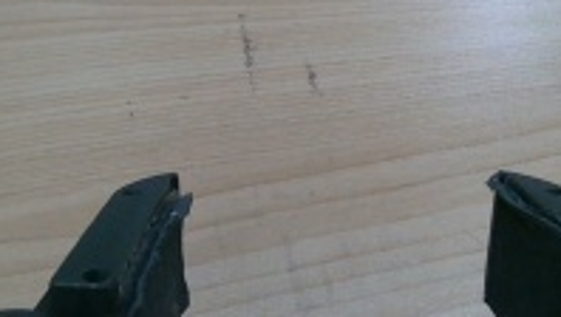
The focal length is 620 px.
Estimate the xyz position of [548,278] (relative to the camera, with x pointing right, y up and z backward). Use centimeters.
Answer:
(3.7, -1.7, -8.5)

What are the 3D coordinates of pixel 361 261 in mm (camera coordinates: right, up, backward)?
(23, -30, -174)

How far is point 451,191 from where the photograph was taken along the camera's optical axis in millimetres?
189

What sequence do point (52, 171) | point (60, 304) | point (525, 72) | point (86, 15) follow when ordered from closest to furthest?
point (60, 304) < point (52, 171) < point (525, 72) < point (86, 15)

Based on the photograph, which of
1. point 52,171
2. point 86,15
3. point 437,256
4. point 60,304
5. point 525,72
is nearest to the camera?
point 60,304

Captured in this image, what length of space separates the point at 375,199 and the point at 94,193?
8.6cm

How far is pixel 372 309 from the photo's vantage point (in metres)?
0.17

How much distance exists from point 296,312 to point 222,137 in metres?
0.07

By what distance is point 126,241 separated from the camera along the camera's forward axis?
8.1 cm

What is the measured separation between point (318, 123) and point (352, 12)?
5.8 centimetres

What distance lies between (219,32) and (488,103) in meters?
0.10

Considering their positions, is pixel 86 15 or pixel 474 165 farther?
pixel 86 15

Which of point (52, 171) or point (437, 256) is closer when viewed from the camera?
point (437, 256)

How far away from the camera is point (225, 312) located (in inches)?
6.49

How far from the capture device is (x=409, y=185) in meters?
0.19

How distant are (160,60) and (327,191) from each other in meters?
0.08

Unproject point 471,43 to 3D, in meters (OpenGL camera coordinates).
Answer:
(0.071, 0.042, -0.230)

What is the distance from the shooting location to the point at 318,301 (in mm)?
167

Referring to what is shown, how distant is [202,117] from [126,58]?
4.2 centimetres

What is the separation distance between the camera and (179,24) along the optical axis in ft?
0.78

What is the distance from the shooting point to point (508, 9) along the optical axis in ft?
0.79

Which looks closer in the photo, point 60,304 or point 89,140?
point 60,304

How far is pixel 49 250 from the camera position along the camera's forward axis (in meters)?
0.18
